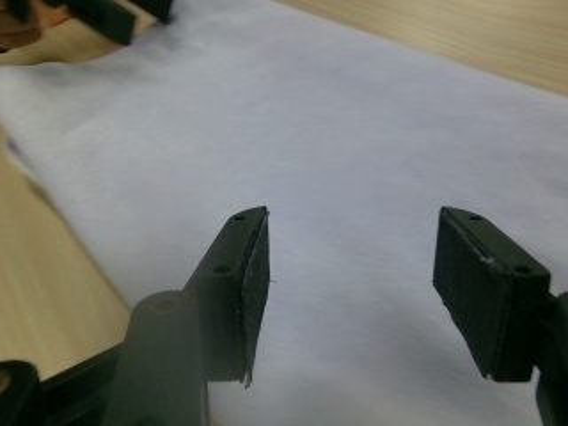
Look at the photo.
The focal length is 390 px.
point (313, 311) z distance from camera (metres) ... 0.161
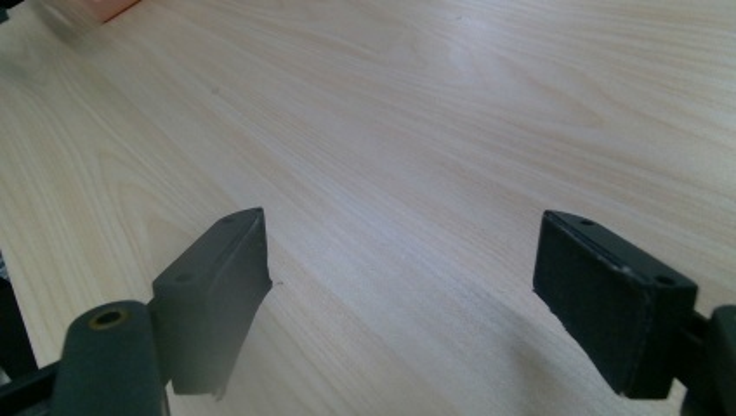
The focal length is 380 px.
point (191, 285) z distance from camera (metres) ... 0.064
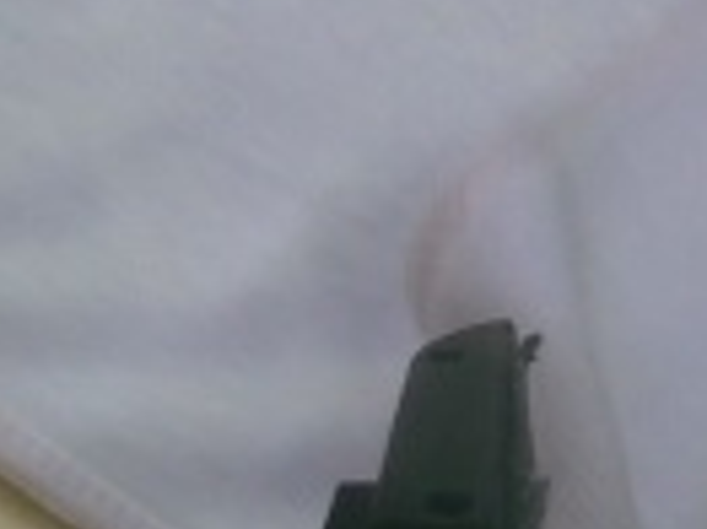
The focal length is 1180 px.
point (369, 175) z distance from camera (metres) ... 0.200
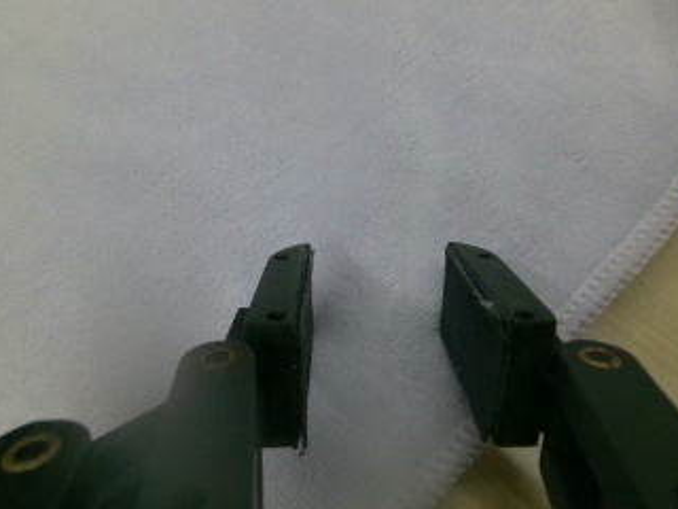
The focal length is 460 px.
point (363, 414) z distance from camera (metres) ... 0.095
